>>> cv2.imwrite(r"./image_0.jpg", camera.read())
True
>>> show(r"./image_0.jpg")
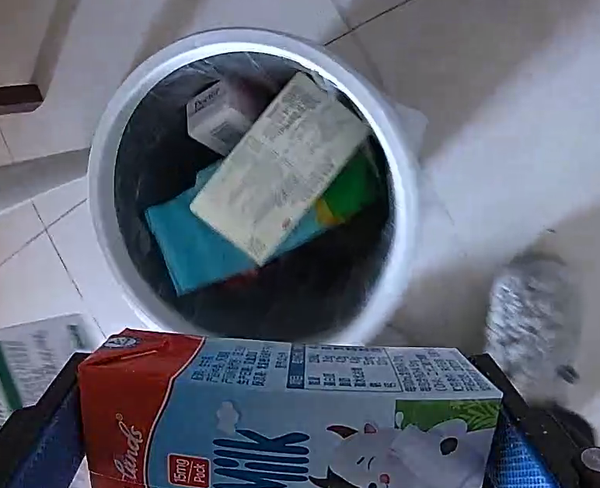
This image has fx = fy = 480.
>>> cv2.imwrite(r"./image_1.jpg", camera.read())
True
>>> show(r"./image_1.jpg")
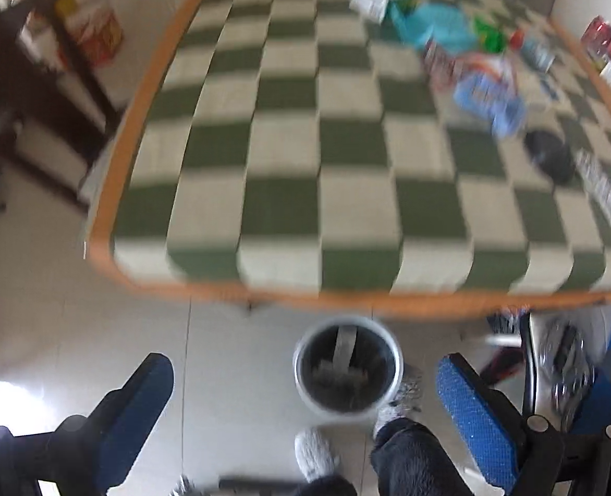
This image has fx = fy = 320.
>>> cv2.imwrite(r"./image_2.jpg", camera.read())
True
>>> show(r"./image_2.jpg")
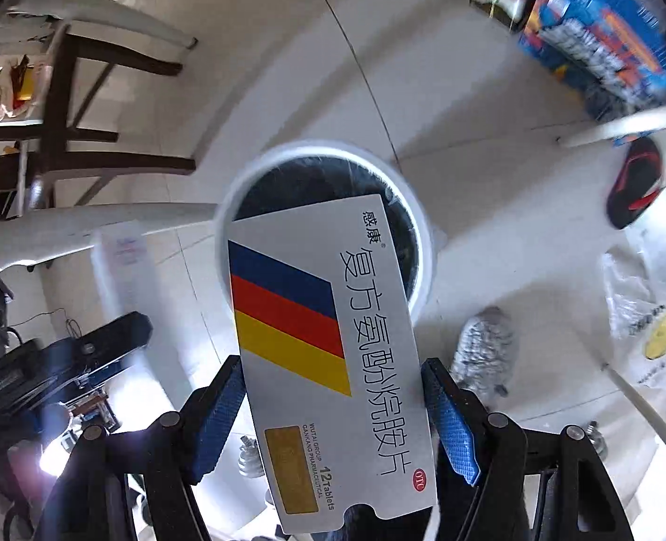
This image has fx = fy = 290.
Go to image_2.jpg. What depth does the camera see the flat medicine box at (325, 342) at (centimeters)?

It's roughly 11cm from the lens.

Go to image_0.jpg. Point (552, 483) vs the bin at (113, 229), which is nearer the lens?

Point (552, 483) sits closer.

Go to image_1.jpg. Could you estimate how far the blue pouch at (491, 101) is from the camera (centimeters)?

31cm.

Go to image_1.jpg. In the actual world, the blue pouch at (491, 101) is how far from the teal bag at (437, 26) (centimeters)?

About 15cm, straight-line.

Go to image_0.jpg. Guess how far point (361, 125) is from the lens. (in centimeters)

The depth is 34cm.

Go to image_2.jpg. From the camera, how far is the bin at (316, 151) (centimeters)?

Roughly 25cm from the viewpoint.

